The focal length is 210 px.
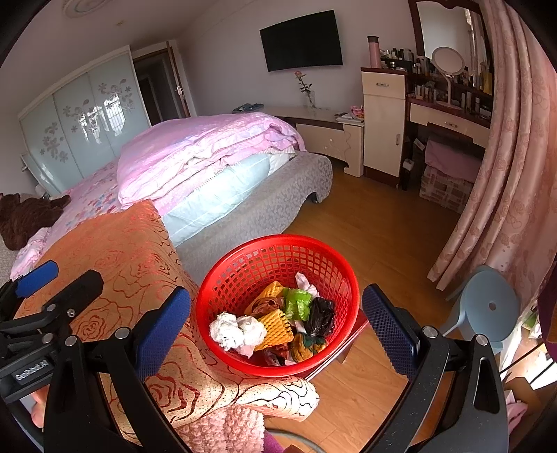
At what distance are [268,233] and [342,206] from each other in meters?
0.495

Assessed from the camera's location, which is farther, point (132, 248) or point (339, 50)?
point (339, 50)

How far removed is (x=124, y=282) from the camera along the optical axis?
9.34 inches

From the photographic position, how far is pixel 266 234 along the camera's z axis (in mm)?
1020

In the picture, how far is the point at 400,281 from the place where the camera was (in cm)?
78.1

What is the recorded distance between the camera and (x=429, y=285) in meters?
0.720

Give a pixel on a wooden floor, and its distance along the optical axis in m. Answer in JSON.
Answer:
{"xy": [383, 230], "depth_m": 1.024}

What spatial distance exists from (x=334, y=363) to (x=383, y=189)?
1.120 metres

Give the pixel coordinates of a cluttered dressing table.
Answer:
(449,115)

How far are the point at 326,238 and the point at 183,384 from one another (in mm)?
985

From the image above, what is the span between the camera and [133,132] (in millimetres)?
2699

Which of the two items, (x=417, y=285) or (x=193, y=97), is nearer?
(x=417, y=285)

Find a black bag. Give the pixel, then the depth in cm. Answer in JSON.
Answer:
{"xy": [322, 315], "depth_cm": 29.3}

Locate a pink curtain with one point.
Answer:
[515, 174]

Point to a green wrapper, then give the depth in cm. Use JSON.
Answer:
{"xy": [298, 303], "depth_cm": 29.3}

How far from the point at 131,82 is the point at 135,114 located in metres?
0.594

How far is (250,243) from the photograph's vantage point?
1.064 ft

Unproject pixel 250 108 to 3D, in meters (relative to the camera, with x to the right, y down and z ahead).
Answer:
(-0.293, -1.376, 2.152)

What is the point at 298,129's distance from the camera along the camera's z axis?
5.290ft

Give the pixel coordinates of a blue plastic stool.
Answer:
[487,307]

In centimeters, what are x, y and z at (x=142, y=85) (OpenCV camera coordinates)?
(-238.2, -256.8, 260.7)

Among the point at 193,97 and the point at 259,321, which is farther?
the point at 193,97

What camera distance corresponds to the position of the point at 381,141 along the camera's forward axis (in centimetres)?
117.2
